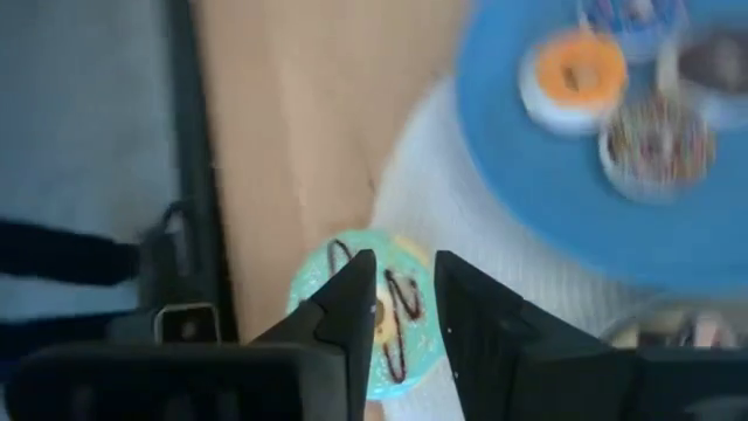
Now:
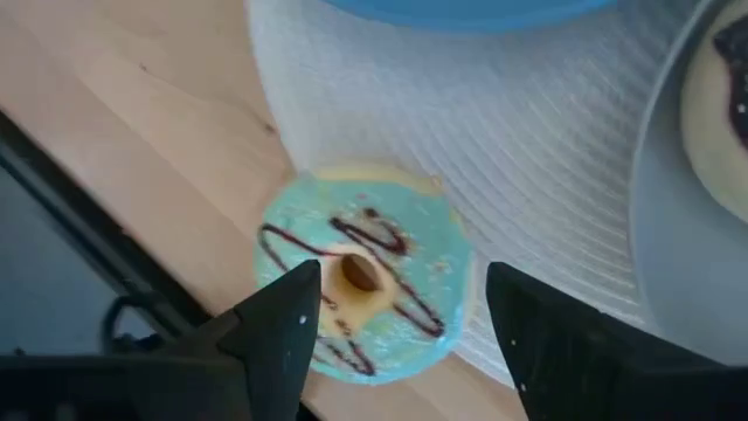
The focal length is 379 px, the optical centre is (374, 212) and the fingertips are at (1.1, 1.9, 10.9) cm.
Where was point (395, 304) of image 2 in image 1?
[386, 345]
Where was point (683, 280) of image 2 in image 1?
out of view
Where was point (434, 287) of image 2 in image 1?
[417, 351]
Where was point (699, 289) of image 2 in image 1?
out of view
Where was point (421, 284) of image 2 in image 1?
[411, 344]
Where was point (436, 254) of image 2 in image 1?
[431, 333]
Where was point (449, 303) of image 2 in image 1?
[417, 367]
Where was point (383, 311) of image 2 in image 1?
[376, 345]
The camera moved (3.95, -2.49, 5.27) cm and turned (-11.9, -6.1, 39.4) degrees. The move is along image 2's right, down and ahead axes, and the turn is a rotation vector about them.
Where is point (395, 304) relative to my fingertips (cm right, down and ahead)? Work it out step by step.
Match in image 1: (386, 345)
Lens distortion: small
Corrected for the turn = (386, 345) rotated by (11.9, 6.1, -39.4) degrees = (477, 219)
Shift in y = 219 − 304 = -85 px
Pixels from centre = 219 − 212 = 7 px
Depth = (focal length × move down − pixels from centre × move ahead) ÷ shift = (379 × (-2.49) − 7 × 5.27) ÷ (-85) = (-943.71 − 36.89) ÷ (-85) = -980.6 ÷ (-85) = 11.5 cm
Right of the camera = (x − centre x) × depth ÷ focal length = (395 − 374) × 11.5 ÷ 379 = 0.6 cm
Down from the camera = (y − centre y) × depth ÷ focal length = (304 − 212) × 11.5 ÷ 379 = 2.8 cm
From the fingertips = (right, down, depth) − fingertips = (0.6, 2.8, 11.5) − (1.1, 1.9, 10.9) = (-0.5, 0.9, 0.6) cm
Is that point where the fingertips would close? maybe
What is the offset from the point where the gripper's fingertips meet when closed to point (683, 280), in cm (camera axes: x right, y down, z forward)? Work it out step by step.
Match in image 1: out of view, so can't triangulate
Depth by eye ≈ 10.9 cm
Right of the camera = (x − centre x) × depth ÷ focal length = (683 − 374) × 10.9 ÷ 379 = 8.9 cm
Down from the camera = (y − centre y) × depth ÷ focal length = (280 − 212) × 10.9 ÷ 379 = 2.0 cm
From the fingertips = (right, down, depth) − fingertips = (8.9, 2.0, 10.9) − (1.1, 1.9, 10.9) = (7.8, 0.1, 0.0) cm
Is that point where the fingertips would close? no
